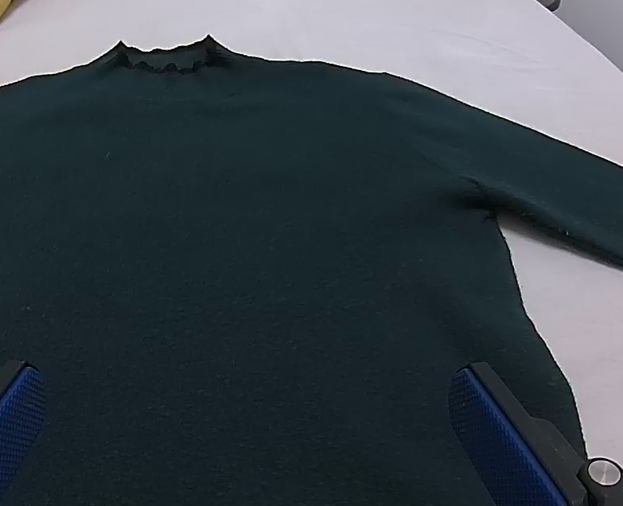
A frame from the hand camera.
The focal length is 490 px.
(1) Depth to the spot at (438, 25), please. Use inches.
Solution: Maybe 22.3in.
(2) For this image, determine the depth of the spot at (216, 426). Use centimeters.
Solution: Depth: 22.1cm.
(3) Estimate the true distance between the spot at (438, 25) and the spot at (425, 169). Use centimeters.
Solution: approx 32.1cm
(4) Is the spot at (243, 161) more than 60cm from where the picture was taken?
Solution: No
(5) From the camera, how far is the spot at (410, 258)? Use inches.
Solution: I'd estimate 11.8in.
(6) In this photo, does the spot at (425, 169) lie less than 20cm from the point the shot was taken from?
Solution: No
